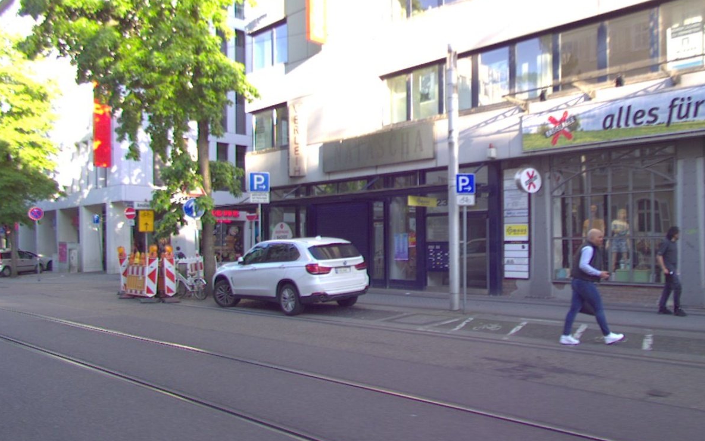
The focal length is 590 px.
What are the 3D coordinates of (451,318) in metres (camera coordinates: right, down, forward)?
(2.08, 1.98, 12.14)

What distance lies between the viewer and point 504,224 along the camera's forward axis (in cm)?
1581

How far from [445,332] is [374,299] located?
238 inches

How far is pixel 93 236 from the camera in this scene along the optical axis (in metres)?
37.2

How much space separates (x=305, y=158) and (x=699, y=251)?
1347 centimetres

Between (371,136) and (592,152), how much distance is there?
23.1 feet

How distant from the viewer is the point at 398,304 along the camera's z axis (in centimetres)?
1485

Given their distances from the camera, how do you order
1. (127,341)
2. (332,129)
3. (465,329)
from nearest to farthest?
1. (127,341)
2. (465,329)
3. (332,129)

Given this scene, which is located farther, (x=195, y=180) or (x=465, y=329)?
(x=195, y=180)

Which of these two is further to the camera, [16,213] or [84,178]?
[84,178]

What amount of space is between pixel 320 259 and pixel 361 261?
1.10 meters

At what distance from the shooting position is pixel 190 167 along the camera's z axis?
17.7 meters

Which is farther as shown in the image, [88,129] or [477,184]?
[88,129]

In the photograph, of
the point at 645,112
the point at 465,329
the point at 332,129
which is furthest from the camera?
the point at 332,129

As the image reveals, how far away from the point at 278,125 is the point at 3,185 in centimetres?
1781

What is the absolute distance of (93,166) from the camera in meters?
33.0

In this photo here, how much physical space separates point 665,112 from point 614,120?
1137mm

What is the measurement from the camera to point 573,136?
1379cm

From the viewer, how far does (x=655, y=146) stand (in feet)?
44.4

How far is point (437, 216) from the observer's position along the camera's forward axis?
57.5 ft

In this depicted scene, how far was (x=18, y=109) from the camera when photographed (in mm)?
33601

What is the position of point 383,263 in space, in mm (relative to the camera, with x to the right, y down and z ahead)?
(1042, 1341, 18972)

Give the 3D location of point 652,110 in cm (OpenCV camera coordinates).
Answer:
(654, -233, 1231)
